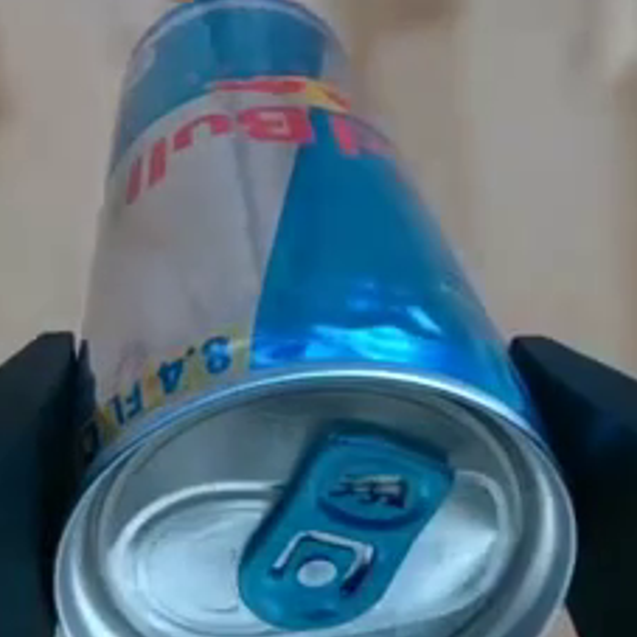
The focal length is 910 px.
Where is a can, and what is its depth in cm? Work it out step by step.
Location: (318, 540)
Opposite edges: (86, 339), (523, 391)
Apparent size = sqrt((523 - 86)^2 + (391 - 339)^2) = 440 px
Actual size: about 4.3 cm
Depth = focal length * actual size / apparent size = 910 * 4.3 / 440 = 8.9 cm
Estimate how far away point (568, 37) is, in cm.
27.5
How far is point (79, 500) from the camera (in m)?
0.078
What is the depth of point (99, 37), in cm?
27.4
